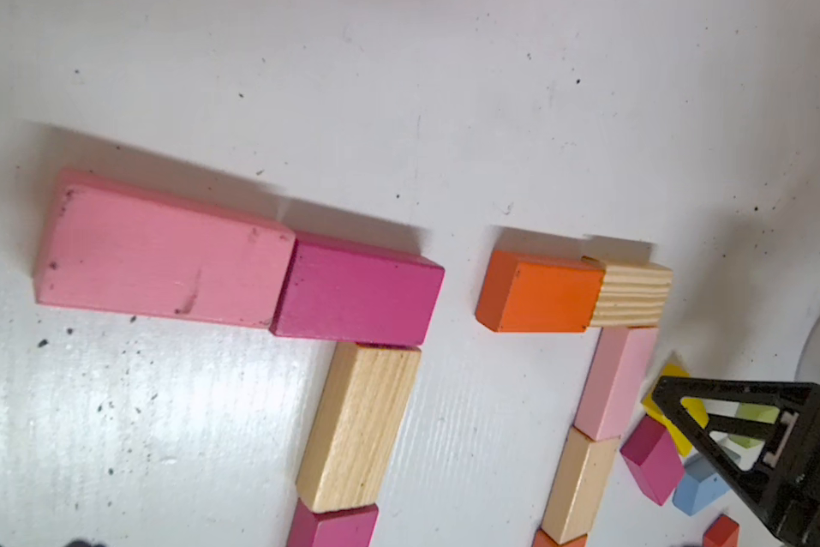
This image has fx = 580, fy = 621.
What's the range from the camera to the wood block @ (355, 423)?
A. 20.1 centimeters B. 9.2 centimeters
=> A
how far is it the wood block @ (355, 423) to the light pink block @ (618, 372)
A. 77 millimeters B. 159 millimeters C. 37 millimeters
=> B
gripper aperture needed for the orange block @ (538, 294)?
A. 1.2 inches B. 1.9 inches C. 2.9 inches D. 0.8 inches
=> A
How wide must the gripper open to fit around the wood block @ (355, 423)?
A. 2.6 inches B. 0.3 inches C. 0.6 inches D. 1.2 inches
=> D
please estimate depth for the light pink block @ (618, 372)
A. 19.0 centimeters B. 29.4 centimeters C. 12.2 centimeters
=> B
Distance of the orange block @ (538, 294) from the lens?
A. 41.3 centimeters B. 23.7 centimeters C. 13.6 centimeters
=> B
